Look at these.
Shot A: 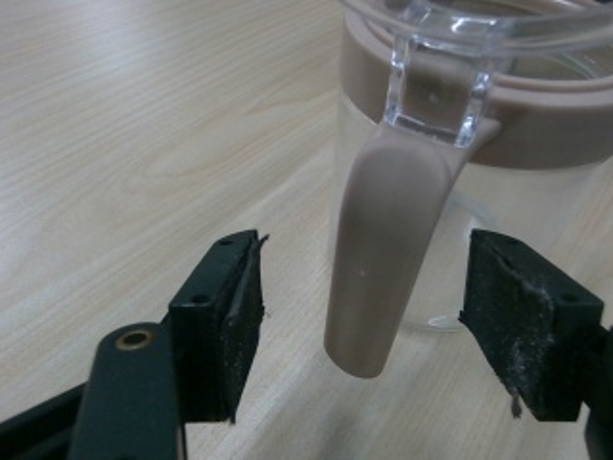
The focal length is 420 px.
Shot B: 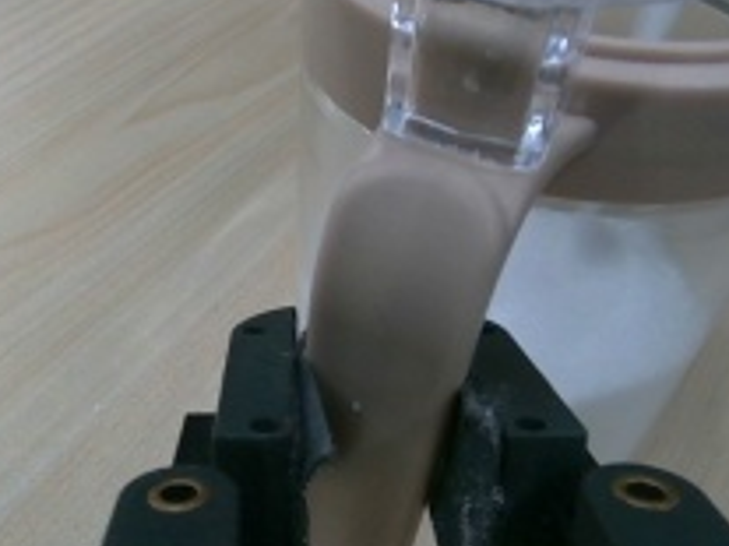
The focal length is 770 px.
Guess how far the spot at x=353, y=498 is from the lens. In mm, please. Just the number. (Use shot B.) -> 81
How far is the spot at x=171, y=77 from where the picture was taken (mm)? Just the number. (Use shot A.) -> 267
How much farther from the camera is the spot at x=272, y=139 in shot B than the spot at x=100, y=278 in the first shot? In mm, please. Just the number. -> 72
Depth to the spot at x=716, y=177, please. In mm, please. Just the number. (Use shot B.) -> 92
